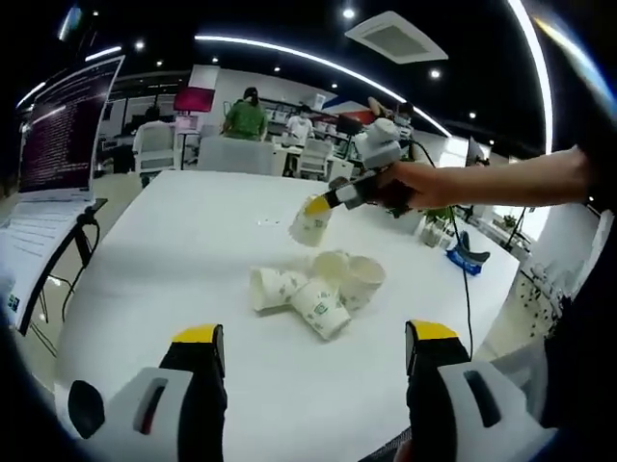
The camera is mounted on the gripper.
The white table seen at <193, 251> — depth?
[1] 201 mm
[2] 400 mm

[2]

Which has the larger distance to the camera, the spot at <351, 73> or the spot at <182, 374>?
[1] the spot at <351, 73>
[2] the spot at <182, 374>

[1]

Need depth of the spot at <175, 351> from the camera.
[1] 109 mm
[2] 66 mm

[2]

